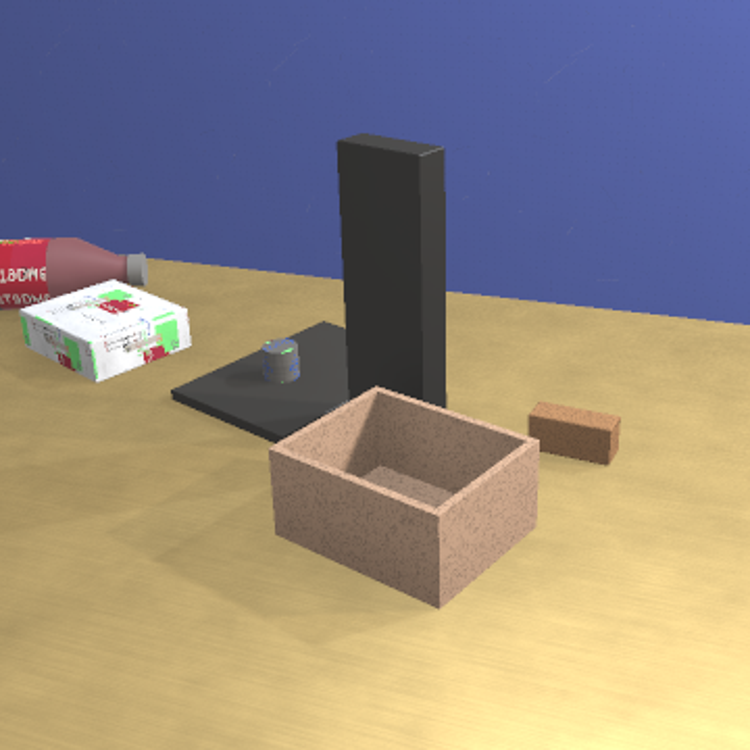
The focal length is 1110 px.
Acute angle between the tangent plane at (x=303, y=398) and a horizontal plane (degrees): 0
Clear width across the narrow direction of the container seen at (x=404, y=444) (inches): 3.6
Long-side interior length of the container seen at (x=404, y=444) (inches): 4.5
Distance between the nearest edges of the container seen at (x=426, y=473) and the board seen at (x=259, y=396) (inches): 2.8
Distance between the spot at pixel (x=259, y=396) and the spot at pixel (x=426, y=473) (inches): 6.8
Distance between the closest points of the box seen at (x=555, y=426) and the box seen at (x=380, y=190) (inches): 2.2
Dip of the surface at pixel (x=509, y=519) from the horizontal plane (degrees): 90
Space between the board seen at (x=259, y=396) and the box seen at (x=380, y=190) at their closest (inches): 0.8
